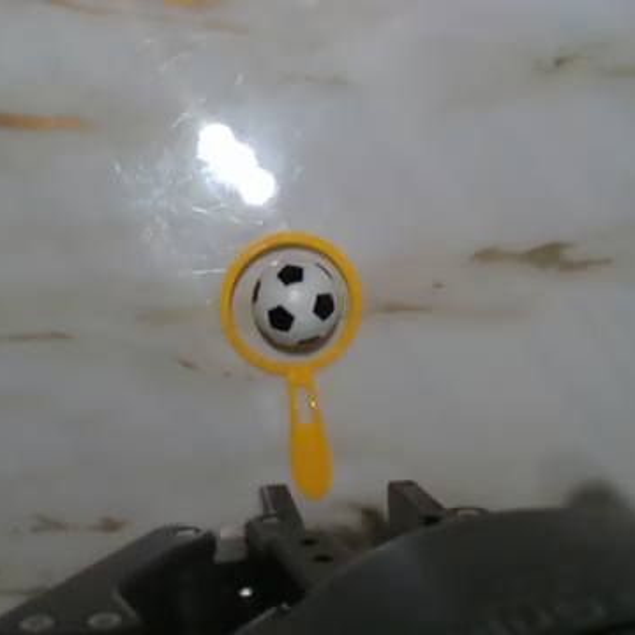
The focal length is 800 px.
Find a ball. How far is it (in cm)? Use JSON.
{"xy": [295, 288], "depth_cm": 30.7}
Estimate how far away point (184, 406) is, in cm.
34.2
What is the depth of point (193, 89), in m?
0.345
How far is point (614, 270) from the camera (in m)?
0.333
